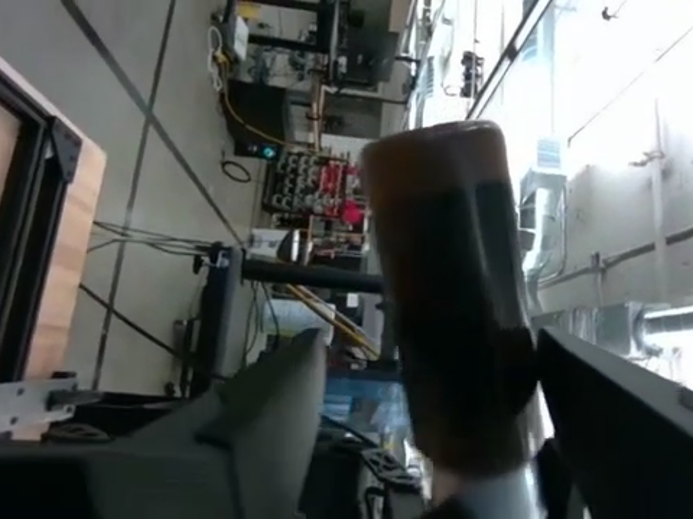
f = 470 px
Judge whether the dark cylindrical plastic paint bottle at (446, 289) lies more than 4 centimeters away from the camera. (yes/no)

Yes.

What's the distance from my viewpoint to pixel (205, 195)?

422.7 centimeters.

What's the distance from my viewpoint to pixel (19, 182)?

53.2 centimeters.

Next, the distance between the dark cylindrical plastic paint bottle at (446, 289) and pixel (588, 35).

408.7 centimeters.

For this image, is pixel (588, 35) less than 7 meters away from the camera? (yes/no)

Yes.

